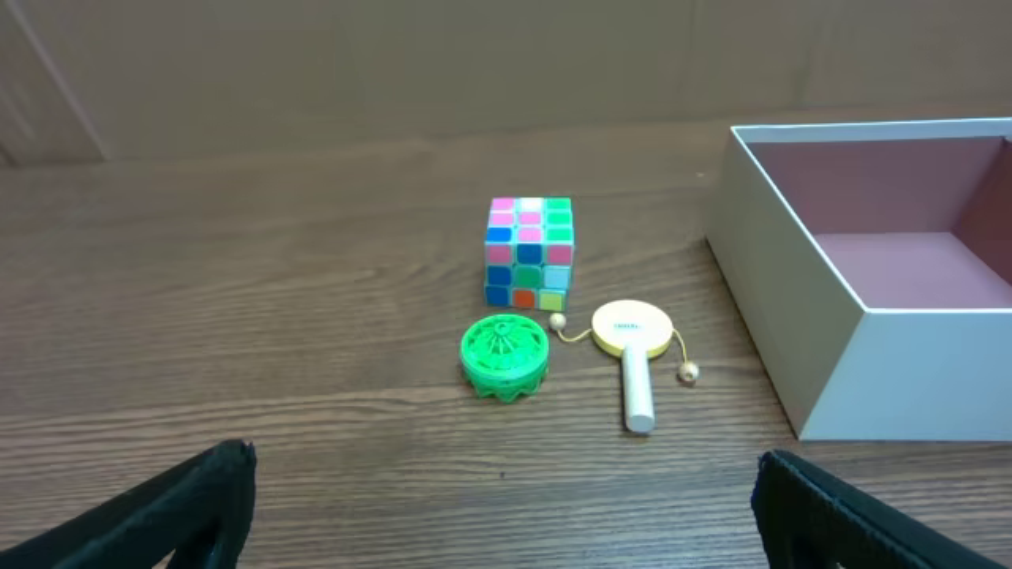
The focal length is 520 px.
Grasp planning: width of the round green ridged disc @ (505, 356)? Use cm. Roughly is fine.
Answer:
5
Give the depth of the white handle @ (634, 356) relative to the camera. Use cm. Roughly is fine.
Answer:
30
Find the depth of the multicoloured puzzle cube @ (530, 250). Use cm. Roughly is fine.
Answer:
33
